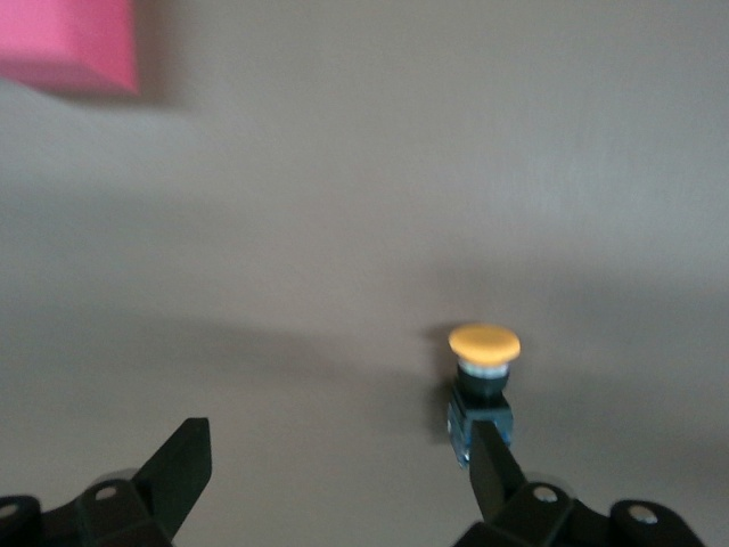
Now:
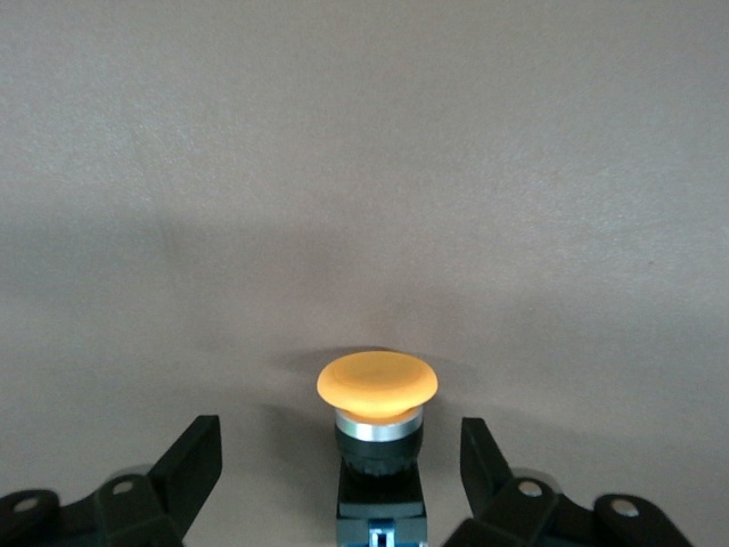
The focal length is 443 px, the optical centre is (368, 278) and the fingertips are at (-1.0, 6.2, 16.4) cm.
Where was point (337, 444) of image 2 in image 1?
[460, 378]
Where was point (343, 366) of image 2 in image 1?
[461, 332]
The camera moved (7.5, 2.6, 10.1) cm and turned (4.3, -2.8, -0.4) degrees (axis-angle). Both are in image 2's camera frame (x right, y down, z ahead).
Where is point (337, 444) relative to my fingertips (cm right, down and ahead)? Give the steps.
Match in image 1: (460, 378)
Lens distortion: small
Corrected for the turn = (460, 378) rotated by (-4.3, 2.8, 0.4) degrees = (484, 416)
Parallax in x = 484 - 337 = 147 px
Pixels from centre = 484 - 368 = 116 px
Depth = (focal length · move right - pixels from centre · move ahead) / parallax = (443 · 7.5 - 116 · 10.1) / 147 = (3322.5 - 1171.6) / 147 = 2150.9 / 147 = 14.6 cm
Right of the camera = (x - centre x) · depth / focal length = (337 - 368) · 14.6 / 443 = -1.0 cm
Down from the camera = (y - centre y) · depth / focal length = (444 - 278) · 14.6 / 443 = 5.5 cm
Offset = (right, down, depth) - fingertips = (-1.0, 5.5, 14.6) - (-1.0, 6.2, 16.4) = (0.0, -0.7, -1.8) cm
Between the fingers? yes
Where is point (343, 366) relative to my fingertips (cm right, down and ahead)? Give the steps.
Match in image 1: (461, 332)
Lens distortion: small
Corrected for the turn = (461, 332) rotated by (-4.3, 2.8, 0.4) degrees = (485, 368)
Parallax in x = 485 - 343 = 142 px
Pixels from centre = 485 - 368 = 117 px
Depth = (focal length · move right - pixels from centre · move ahead) / parallax = (443 · 7.5 - 117 · 10.1) / 142 = (3322.5 - 1181.7) / 142 = 2140.8 / 142 = 15.1 cm
Right of the camera = (x - centre x) · depth / focal length = (343 - 368) · 15.1 / 443 = -0.9 cm
Down from the camera = (y - centre y) · depth / focal length = (366 - 278) · 15.1 / 443 = 3.0 cm
Offset = (right, down, depth) - fingertips = (-0.9, 3.0, 15.1) - (-1.0, 6.2, 16.4) = (0.1, -3.2, -1.3) cm
Between the fingers? no
